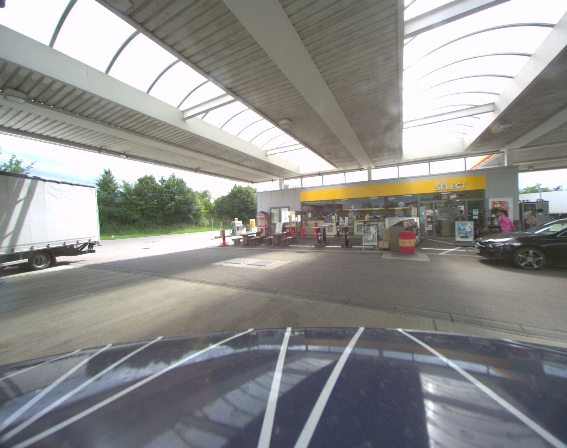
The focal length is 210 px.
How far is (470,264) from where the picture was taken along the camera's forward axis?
7298 millimetres

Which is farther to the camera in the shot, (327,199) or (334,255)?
(327,199)

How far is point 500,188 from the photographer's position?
1138 centimetres

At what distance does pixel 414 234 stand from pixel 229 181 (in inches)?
544

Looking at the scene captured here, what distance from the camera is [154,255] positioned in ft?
41.4

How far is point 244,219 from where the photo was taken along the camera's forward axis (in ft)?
148

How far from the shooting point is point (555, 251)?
216 inches

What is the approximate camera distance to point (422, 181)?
13153mm

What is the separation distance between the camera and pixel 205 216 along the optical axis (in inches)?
1512

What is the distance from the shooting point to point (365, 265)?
760 cm

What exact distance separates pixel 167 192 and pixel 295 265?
28823 millimetres

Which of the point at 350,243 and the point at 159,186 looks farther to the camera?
the point at 159,186

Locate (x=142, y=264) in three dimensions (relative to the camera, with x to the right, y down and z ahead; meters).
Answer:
(-6.35, 1.79, 9.89)

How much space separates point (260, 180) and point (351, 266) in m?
13.2

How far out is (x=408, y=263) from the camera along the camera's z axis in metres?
8.38

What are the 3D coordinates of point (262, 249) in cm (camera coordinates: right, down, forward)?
(-127, 152, 1309)

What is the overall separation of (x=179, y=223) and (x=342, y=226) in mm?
26772

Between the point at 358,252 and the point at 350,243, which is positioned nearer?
the point at 358,252

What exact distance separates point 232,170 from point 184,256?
20.4ft

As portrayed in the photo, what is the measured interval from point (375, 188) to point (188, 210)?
96.0ft

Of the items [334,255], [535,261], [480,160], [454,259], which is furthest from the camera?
[480,160]

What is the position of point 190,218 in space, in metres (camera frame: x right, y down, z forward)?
(-15.06, -0.98, 35.36)

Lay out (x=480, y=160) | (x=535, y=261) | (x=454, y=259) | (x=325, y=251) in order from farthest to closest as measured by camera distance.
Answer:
1. (x=480, y=160)
2. (x=325, y=251)
3. (x=454, y=259)
4. (x=535, y=261)
